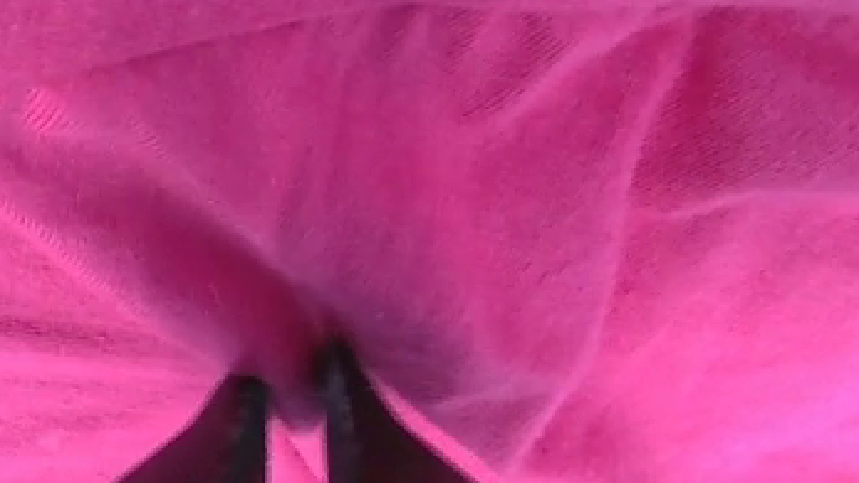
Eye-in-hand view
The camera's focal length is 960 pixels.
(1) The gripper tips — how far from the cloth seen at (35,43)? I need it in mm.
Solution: 74
